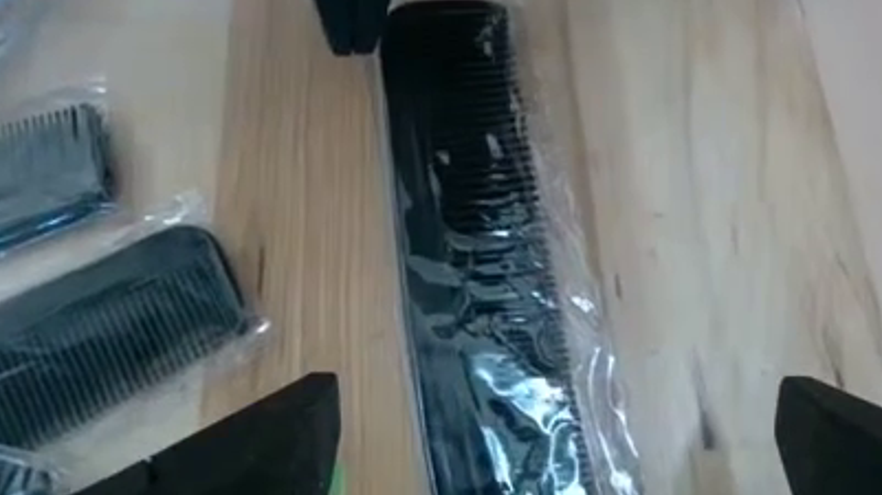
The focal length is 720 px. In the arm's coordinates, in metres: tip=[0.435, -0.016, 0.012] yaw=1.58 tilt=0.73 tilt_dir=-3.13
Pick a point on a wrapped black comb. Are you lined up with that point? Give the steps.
Wrapped black comb: pixel (493, 302)
Where the gripper would land, going straight down: (552, 429)
Error right in the image ~ -0.010 m
Error up in the image ~ 0.024 m
Image right, in the arm's axes = (cos(yaw), sin(yaw)) = (cos(1.58), sin(1.58)) = (-0.009, 1.000)
Image up, in the arm's axes = (-sin(yaw), cos(yaw)) = (-1.000, -0.009)
Move = error right * image right + error up * image up = -0.010 * (-0.009, 1.000) + 0.024 * (-1.000, -0.009) = (-0.024, -0.010) m
Goal = tip + move = (0.435, -0.016) + (-0.024, -0.010) = (0.411, -0.026) m
Length of the move = sqrt((-0.024)**2 + (-0.010)**2) = 0.026 m
Lined up (within 0.02 m)? 0.026 >= 0.02, so no
